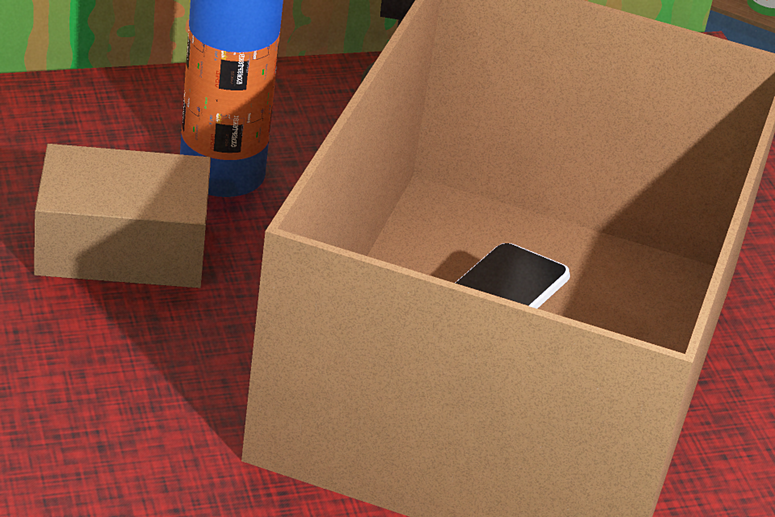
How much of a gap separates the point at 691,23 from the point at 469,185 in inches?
17.43

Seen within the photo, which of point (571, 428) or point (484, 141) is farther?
point (484, 141)

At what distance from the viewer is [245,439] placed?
1.529 metres

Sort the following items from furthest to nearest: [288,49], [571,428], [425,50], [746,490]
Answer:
[288,49] → [425,50] → [746,490] → [571,428]

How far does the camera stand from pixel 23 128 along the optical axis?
6.004 feet

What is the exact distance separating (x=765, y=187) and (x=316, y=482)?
1.927 feet

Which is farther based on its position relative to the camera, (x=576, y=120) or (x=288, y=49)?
(x=288, y=49)

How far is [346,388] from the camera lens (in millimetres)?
1465

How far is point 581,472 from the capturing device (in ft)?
4.723

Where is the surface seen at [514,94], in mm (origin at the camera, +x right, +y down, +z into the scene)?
(108, -139, 1754)

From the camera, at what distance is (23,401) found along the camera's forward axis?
5.133 feet

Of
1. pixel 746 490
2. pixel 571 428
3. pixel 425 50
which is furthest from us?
pixel 425 50

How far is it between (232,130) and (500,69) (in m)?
0.231

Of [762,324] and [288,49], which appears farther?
[288,49]

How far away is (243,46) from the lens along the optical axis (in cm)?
169.2

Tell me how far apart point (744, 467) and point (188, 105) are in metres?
0.551

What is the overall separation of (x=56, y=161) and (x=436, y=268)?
12.88 inches

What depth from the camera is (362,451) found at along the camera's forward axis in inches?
58.94

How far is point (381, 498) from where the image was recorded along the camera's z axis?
1518 mm

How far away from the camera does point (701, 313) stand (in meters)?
1.392

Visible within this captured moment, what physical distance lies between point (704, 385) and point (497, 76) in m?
0.314

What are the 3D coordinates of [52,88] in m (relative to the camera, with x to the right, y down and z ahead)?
(-0.305, -0.154, 1.882)

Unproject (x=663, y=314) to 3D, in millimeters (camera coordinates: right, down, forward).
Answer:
(231, 47, 1731)
